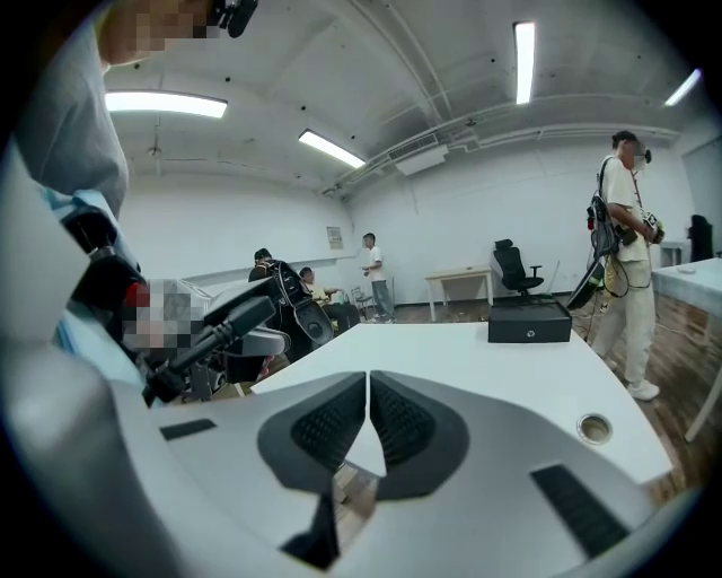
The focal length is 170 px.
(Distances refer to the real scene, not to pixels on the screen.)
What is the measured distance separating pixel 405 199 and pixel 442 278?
6.663 ft

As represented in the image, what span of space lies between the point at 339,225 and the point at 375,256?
1.49 m

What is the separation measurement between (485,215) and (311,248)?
3.35m

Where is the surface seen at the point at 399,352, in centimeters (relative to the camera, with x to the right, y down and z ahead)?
(11.0, 21.9, 53.0)

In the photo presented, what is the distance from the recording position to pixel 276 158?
92.71 inches

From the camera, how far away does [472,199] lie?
2681 mm

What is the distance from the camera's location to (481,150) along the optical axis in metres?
2.35

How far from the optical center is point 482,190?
2.54 m

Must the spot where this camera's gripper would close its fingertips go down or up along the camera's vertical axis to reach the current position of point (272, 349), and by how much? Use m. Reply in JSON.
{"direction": "down", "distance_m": 0.028}

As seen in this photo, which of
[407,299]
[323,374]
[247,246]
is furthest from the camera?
[407,299]

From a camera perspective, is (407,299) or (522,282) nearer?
(522,282)

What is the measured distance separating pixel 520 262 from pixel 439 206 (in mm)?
1813

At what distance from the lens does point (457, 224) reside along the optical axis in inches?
115.20

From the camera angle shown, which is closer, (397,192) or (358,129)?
(358,129)

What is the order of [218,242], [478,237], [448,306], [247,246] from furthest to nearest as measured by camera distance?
[448,306]
[478,237]
[247,246]
[218,242]

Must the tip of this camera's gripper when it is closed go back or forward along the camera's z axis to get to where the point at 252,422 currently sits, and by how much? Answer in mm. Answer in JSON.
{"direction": "back", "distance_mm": 67}

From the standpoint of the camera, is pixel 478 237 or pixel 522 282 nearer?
pixel 522 282

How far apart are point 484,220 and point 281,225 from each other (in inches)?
144.61

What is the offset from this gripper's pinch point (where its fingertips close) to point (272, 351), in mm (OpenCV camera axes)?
(-111, 31, 86)

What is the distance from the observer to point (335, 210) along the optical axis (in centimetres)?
386.9

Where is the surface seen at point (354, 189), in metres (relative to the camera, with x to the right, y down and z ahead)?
(-0.285, -2.438, 3.993)

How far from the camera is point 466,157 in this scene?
8.347ft

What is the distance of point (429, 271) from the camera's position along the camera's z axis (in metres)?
3.39

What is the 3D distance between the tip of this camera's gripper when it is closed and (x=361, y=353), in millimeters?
502

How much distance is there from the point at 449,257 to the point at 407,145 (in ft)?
7.17

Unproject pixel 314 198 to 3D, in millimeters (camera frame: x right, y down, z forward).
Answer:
(-1134, -1909, 3422)

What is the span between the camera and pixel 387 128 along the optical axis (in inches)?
90.78
